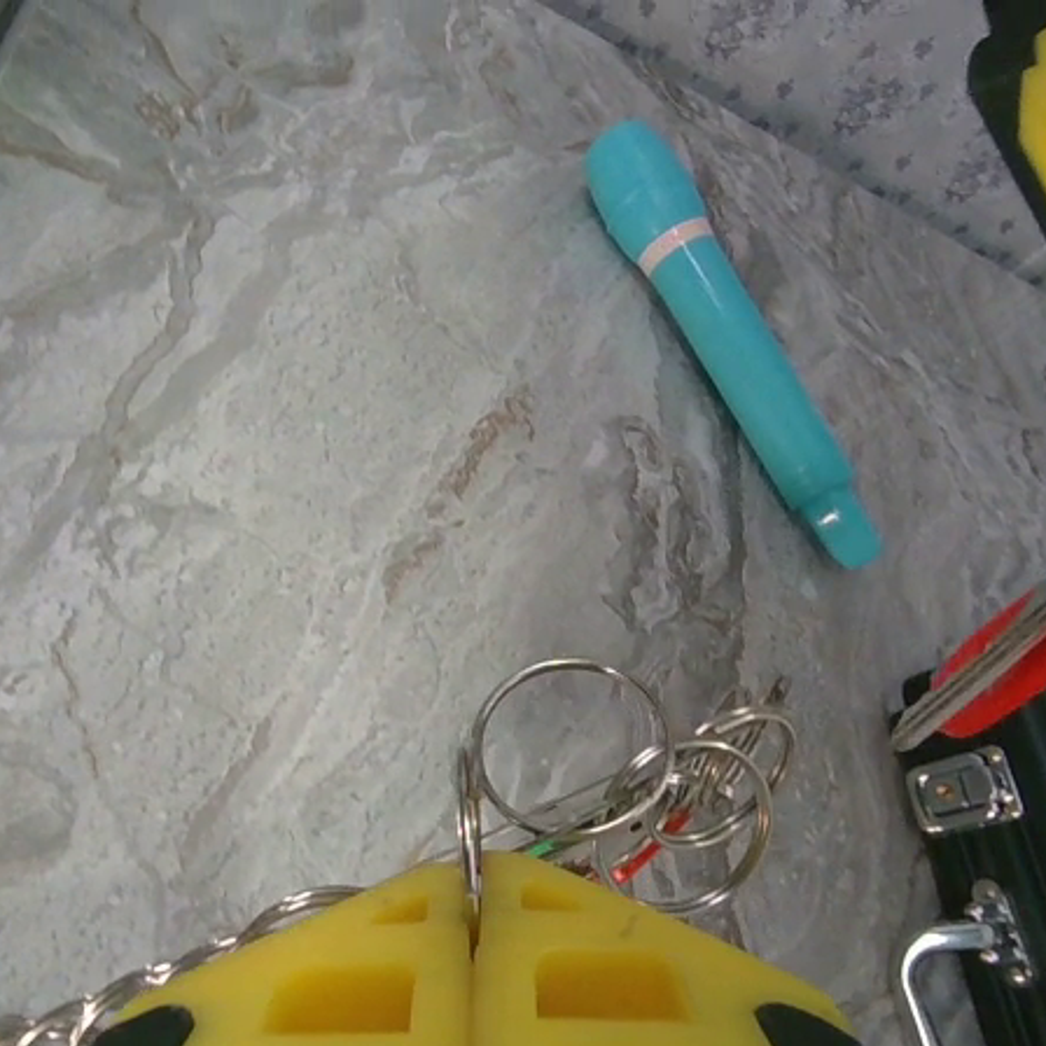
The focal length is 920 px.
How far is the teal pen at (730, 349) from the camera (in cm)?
42.9
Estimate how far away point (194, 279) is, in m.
0.322
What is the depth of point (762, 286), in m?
0.506
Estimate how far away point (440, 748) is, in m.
0.284
